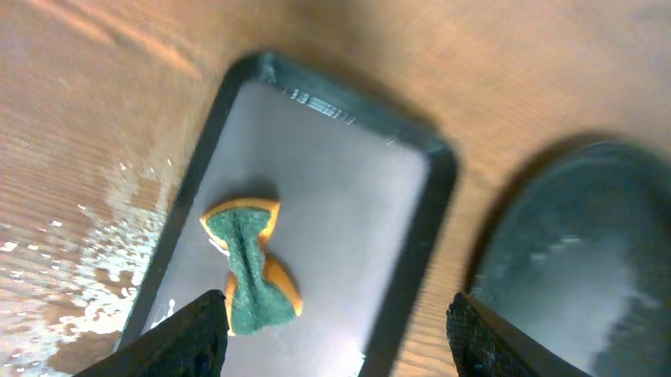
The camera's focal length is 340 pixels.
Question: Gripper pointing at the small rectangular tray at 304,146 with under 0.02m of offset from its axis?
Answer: no

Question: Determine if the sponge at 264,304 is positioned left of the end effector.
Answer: yes

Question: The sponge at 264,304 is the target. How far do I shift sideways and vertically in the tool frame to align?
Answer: left: 0.050m, down: 0.103m

